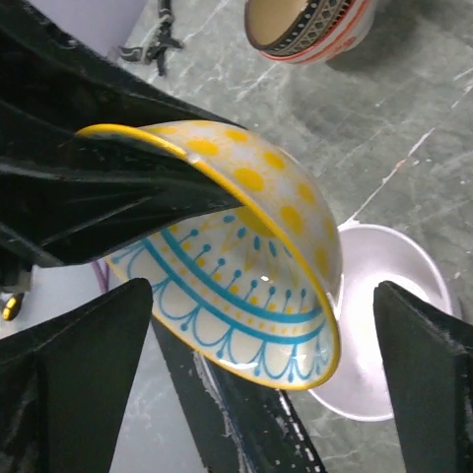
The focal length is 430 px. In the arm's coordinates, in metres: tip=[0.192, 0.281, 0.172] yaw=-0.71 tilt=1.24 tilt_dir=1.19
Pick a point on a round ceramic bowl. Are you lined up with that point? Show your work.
Round ceramic bowl: at (240, 266)
Where the gripper would land if lowered straight down: (318, 295)
Gap right in the image ≈ -0.043 m
Gap up in the image ≈ 0.016 m
Image right, in the arm's axes = (cos(yaw), sin(yaw)) = (cos(-0.71), sin(-0.71)) = (0.758, -0.652)
Image up, in the arm's axes = (-sin(yaw), cos(yaw)) = (0.652, 0.758)
Move = gap right * image right + gap up * image up = -0.043 * (0.758, -0.652) + 0.016 * (0.652, 0.758) = (-0.022, 0.040) m
Target = tip + move = (0.192, 0.281) + (-0.022, 0.040) = (0.170, 0.321) m
Length of the move = sqrt((-0.022)^2 + 0.040^2) = 0.046 m
Lined up (within 0.02 m)? 0.046 >= 0.02, so no
